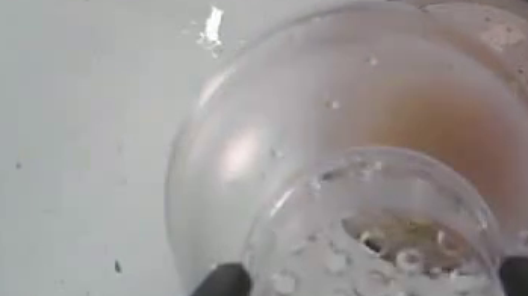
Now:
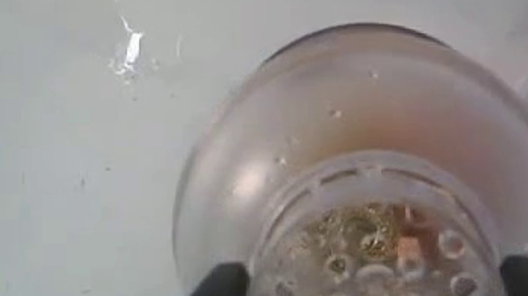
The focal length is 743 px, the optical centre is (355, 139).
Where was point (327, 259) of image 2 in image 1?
moved
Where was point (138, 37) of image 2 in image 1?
[219, 13]
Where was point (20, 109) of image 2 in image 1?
[116, 82]
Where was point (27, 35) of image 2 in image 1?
[122, 13]
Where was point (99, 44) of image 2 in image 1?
[187, 20]
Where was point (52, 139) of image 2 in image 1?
[145, 110]
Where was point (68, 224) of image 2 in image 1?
[160, 189]
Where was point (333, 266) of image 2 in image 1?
moved
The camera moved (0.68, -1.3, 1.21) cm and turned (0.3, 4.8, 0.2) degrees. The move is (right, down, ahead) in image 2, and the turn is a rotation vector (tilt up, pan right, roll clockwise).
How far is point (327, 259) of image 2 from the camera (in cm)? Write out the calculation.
Match in image 1: it moved, so can't triangulate
Depth ~ 10.4 cm
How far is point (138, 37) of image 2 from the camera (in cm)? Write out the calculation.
Match in image 1: (219, 13)
Lens distortion: small
With the camera's turn undone = (219, 13) rotated by (-0.3, -4.8, -0.2) degrees = (153, 15)
Parallax in y = 15 - 37 = -22 px
Pixels from centre = 15 - 139 = -124 px
Depth = (focal length * move down - pixels from centre * move ahead) / parallax = (743 * (-1.3) - (-124) * 1.21) / (-22) = (-965.9 - (-150.04)) / (-22) = -815.86 / (-22) = 37.1 cm
